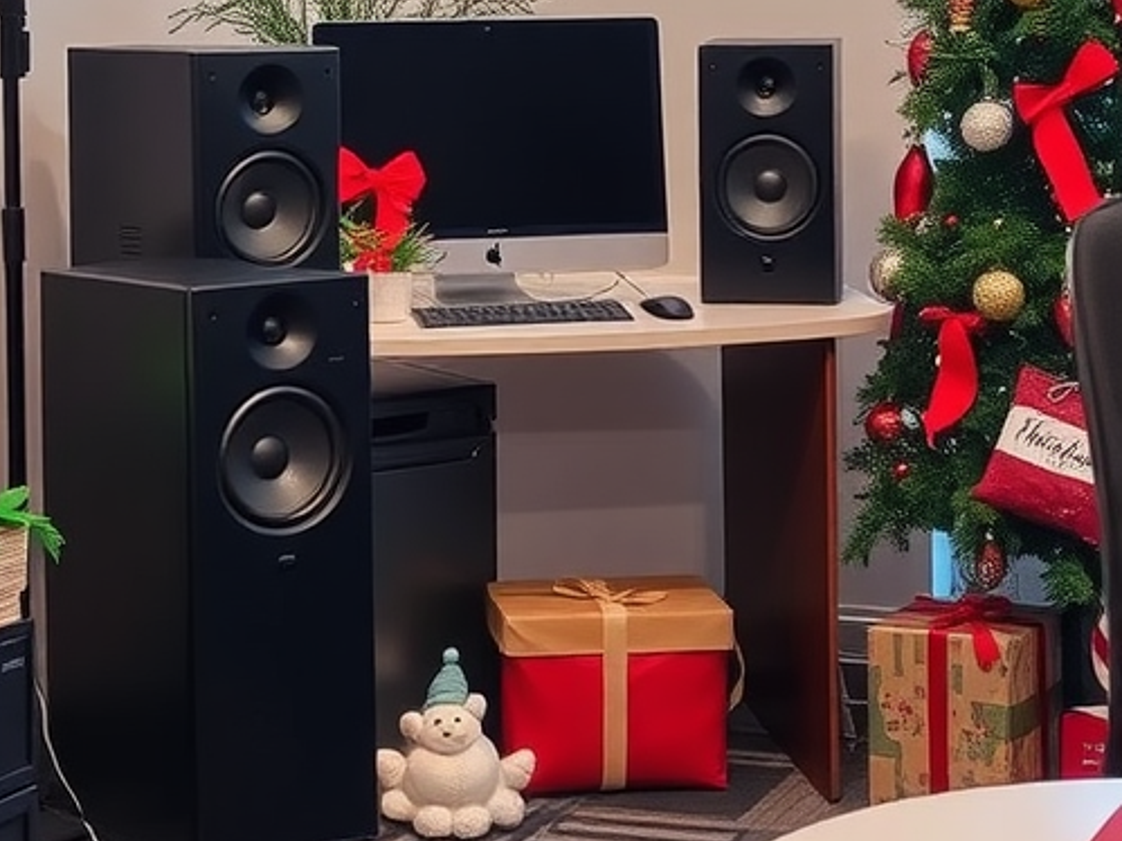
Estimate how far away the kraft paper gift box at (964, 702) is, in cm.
415.6
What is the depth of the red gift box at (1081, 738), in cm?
404.3
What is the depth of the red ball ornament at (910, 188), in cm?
439.8
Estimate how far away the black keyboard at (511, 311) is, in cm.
434.4
